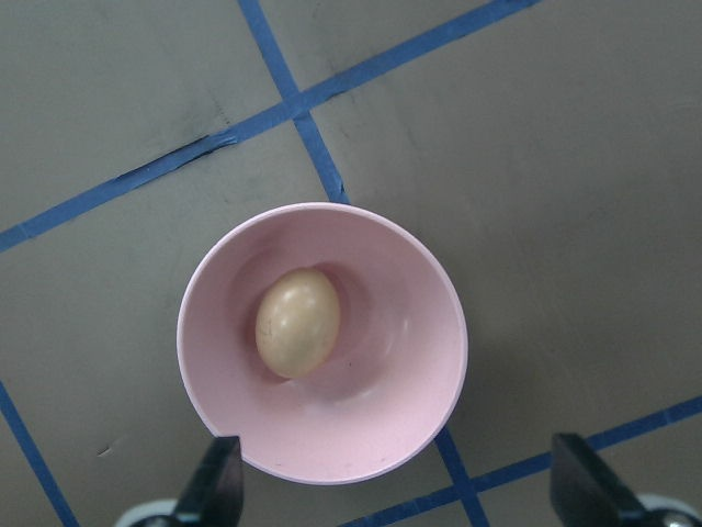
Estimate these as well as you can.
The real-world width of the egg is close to 4.3 cm.
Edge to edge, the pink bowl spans 13.4 cm.
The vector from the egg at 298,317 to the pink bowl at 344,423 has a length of 6.3 cm.
